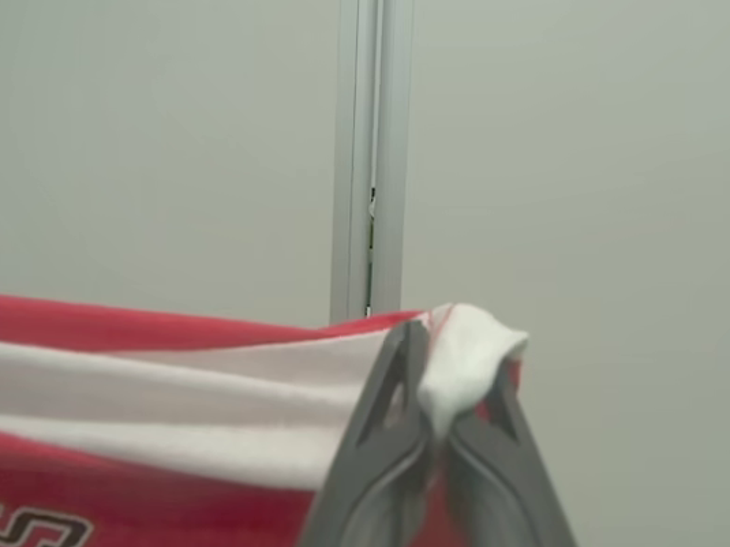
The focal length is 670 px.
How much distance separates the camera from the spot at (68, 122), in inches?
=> 29.9in
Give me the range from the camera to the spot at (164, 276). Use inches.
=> 28.7in
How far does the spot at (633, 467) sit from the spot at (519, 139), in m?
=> 0.330m
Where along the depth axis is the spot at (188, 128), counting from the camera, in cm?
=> 72.6cm
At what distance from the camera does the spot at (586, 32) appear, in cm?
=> 62.5cm
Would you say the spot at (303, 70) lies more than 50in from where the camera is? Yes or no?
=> no
